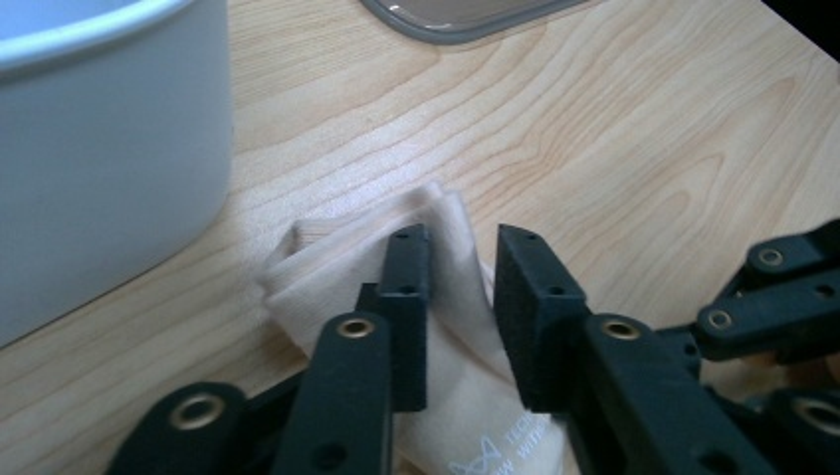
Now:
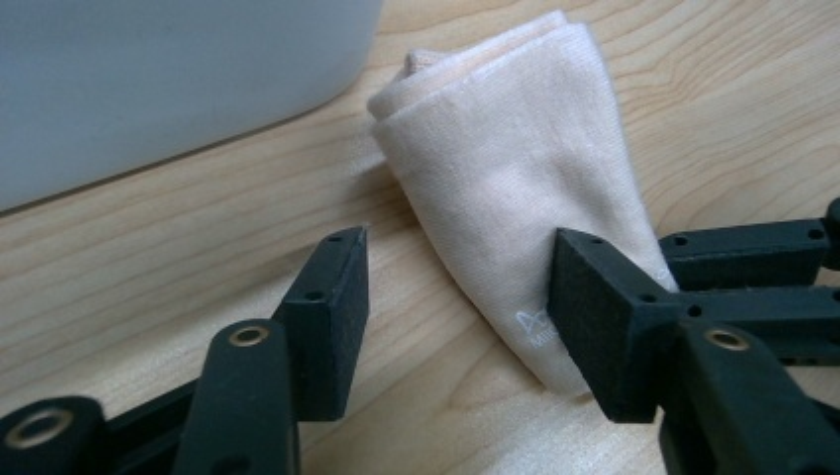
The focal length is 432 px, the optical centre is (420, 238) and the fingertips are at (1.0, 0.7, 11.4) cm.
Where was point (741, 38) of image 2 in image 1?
[594, 101]
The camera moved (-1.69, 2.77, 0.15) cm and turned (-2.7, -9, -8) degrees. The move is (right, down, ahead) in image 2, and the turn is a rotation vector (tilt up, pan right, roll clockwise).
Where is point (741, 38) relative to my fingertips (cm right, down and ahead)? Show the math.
Same point in image 1: (594, 101)
Lens distortion: small
Corrected for the turn = (594, 101) rotated by (2.7, 9, 8) degrees = (704, 99)
Parallax in y = 99 - 38 = 61 px
Pixels from centre = 99 - 238 = -139 px
Depth = (focal length · move down - pixels from centre · move ahead) / parallax = (432 · 2.77 - (-139) · 0.15) / 61 = (1196.64 - (-20.85)) / 61 = 1217.49 / 61 = 20.0 cm
Right of the camera ≈ 15.1 cm
Down from the camera ≈ -9.4 cm
Offset = (right, down, depth) - fingertips = (15.1, -9.4, 20.0) - (1.0, 0.7, 11.4) = (14.1, -10.1, 8.6) cm
Would the fingertips close on that exact spot? no
